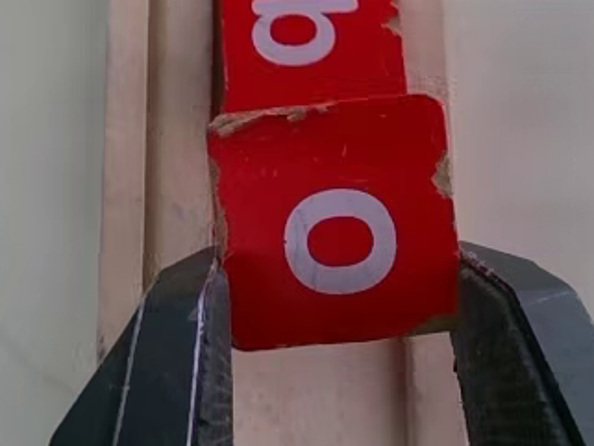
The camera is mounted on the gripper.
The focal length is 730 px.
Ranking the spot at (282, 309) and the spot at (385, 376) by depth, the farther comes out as the spot at (385, 376).
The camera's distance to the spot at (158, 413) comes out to 0.065 m.
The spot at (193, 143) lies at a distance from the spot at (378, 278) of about 0.047 m.
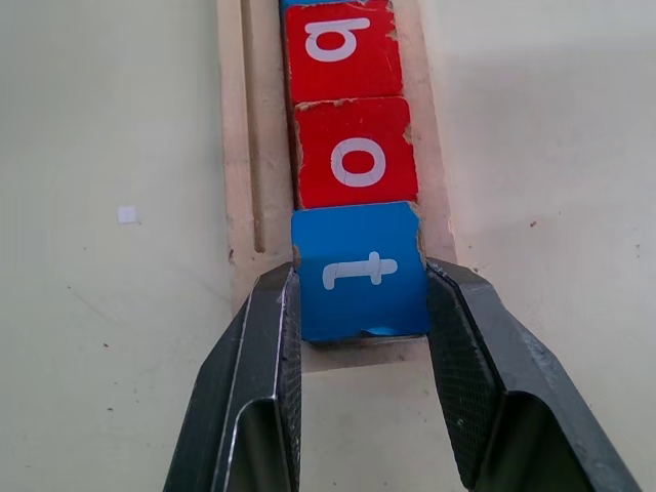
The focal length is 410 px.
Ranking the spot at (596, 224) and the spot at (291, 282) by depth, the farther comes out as the spot at (596, 224).
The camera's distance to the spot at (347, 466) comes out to 0.092 m.
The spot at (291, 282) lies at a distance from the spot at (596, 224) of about 0.085 m.
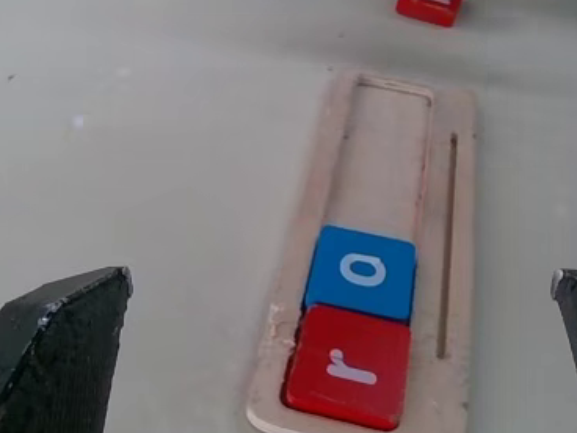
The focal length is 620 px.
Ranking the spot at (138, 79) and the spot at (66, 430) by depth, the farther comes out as the spot at (138, 79).
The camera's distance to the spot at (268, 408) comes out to 0.164 m.
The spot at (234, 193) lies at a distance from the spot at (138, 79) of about 0.077 m.
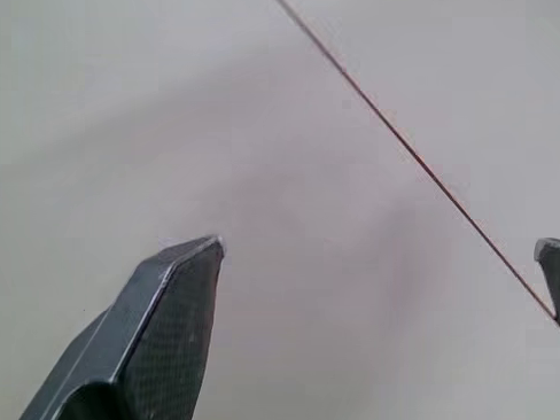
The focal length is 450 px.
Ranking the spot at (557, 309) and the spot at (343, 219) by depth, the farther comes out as the spot at (343, 219).
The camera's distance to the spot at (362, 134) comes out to 0.180 m.
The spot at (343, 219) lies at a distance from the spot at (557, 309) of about 0.083 m.
